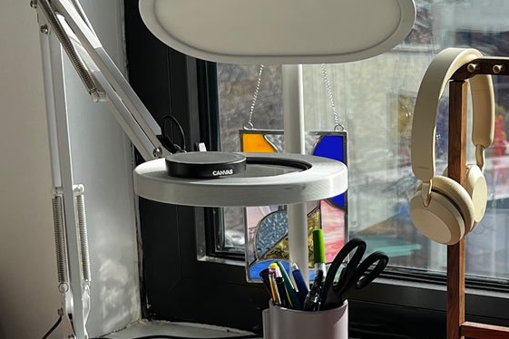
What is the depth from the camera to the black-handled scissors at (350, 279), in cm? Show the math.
Opposite edges: (301, 309), (365, 246)
Actual size across the line of sight ≈ 9.4 cm
Apparent size = √((365 - 301)² + (309 - 246)²) = 90 px
Focal length ≈ 1280 px
Depth = focal length · actual size / apparent size = 1280 · 9.4 / 90 = 133.7 cm
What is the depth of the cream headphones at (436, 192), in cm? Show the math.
Opposite edges: (461, 47), (443, 245)
Actual size across the line of sight ≈ 19.5 cm
Apparent size = √((461 - 443)² + (245 - 47)²) = 199 px
Depth = focal length · actual size / apparent size = 1280 · 19.5 / 199 = 125.4 cm
